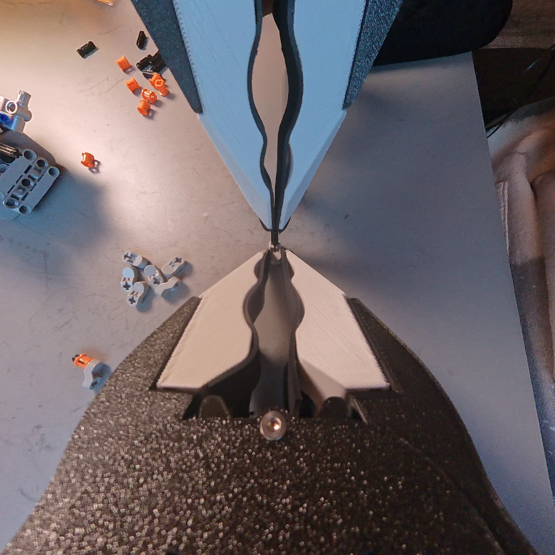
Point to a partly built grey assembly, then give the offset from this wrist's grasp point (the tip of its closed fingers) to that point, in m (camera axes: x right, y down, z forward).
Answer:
(24,177), offset (-0.165, -0.051, -0.001)

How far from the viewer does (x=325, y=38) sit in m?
0.08

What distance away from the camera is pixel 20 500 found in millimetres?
126

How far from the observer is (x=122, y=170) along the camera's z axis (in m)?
0.17

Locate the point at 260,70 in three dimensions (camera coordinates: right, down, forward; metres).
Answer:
(-0.014, -0.170, 0.192)

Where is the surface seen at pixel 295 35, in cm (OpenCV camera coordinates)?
(0.6, -8.1, 7.8)

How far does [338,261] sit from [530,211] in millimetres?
138

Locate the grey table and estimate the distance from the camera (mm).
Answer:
[390,240], 156 mm

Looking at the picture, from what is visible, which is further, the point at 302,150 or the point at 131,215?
the point at 131,215

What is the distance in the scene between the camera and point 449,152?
0.557 ft

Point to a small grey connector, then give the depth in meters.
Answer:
[275,249], 0.152 meters

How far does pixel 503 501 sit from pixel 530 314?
105 mm

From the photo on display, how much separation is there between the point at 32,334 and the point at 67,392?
0.04 m

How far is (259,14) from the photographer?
0.07m

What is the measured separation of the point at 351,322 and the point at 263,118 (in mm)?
174

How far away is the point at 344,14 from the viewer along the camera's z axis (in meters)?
0.08

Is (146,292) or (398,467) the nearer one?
(398,467)

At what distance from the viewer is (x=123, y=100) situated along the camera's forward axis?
0.19 m

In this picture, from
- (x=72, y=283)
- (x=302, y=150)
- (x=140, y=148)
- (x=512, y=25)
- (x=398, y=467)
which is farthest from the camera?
(x=512, y=25)

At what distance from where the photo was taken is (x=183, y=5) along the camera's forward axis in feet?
0.23
